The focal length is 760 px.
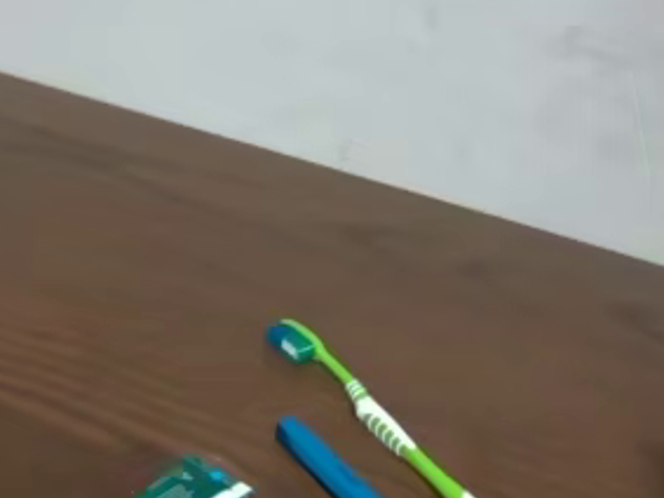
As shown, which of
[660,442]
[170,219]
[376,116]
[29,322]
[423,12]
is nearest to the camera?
[29,322]

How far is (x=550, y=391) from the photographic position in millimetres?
428

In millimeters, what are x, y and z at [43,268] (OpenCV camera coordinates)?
(-157, 11, 416)

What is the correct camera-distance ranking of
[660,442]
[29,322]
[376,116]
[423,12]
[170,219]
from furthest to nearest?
[376,116] > [423,12] > [170,219] > [660,442] > [29,322]

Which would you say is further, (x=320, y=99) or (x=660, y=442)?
(x=320, y=99)

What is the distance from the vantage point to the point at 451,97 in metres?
0.58

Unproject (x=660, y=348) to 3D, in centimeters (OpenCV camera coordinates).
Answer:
(21.9, 6.7, 50.2)

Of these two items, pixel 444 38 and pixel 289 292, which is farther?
pixel 444 38

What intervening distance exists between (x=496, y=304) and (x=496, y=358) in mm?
63

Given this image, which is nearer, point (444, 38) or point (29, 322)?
point (29, 322)

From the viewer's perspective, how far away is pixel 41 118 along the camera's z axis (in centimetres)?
57.9

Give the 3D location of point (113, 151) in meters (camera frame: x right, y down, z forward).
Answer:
(-0.158, -0.070, 0.558)

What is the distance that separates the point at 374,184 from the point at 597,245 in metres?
0.19

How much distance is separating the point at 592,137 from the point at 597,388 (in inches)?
8.61

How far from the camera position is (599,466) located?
38.2 cm

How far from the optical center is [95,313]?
394mm

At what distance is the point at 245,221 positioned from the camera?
1.689 feet

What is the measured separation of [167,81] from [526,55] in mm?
277

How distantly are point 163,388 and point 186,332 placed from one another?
0.155 ft

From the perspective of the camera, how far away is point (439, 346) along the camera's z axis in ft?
1.45

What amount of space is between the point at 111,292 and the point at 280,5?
0.887 ft

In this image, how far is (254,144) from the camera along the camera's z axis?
2.060ft

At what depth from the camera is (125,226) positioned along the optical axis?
476 mm
